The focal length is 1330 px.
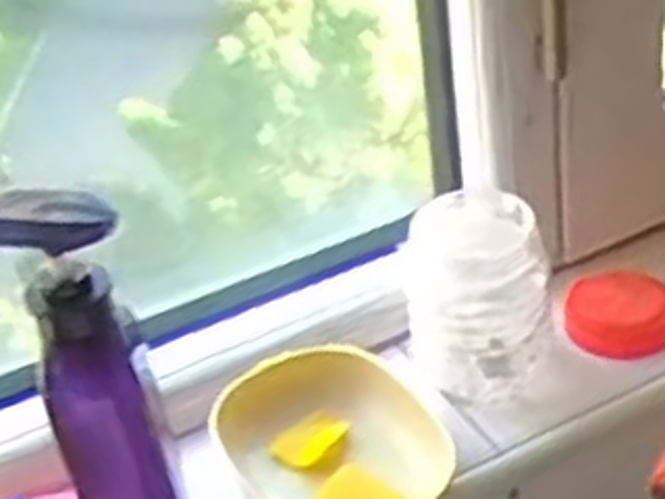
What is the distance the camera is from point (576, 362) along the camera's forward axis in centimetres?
81.7

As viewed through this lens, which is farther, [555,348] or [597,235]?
[597,235]

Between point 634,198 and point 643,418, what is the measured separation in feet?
0.55

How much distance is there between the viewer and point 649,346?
800 mm

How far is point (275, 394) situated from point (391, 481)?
0.09 metres

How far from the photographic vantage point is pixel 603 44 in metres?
0.80

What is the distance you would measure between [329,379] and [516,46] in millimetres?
225

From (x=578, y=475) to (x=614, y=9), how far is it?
28.1 centimetres

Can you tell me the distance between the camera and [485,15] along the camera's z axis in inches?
30.43

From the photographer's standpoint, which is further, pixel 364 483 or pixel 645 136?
pixel 645 136

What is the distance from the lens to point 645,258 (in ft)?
2.96

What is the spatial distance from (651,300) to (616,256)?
0.09 metres

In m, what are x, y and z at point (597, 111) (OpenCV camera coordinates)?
(0.166, -0.087, 0.824)

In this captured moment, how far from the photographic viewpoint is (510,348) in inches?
29.63

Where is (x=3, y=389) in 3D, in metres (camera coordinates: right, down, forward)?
(-0.186, 0.080, 0.780)

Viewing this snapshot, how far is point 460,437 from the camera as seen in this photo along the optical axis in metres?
0.76

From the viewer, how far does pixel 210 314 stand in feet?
2.67

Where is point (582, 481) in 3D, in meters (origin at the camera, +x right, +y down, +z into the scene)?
(0.148, 0.137, 0.775)

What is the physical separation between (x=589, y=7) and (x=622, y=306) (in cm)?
18.4

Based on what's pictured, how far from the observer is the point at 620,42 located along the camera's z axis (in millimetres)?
809
